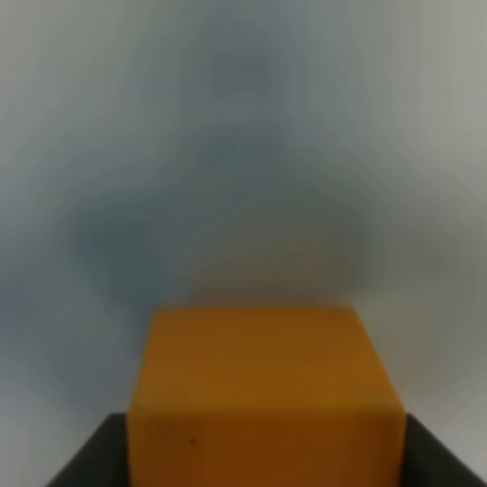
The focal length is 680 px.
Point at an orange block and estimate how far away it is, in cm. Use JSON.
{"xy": [265, 417], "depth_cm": 10.4}
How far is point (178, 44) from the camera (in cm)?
13.6
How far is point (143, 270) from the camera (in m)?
0.153
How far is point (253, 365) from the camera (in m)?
0.119
